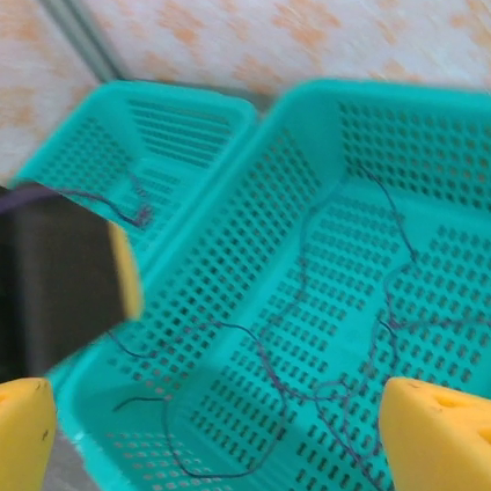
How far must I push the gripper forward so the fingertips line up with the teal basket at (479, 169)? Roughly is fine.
Roughly 26 centimeters ahead of the tips.
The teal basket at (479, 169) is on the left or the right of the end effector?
Hmm, right.
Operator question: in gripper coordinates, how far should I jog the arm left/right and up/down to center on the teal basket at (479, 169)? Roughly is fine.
Shift 20 centimeters to the right and 4 centimeters down.
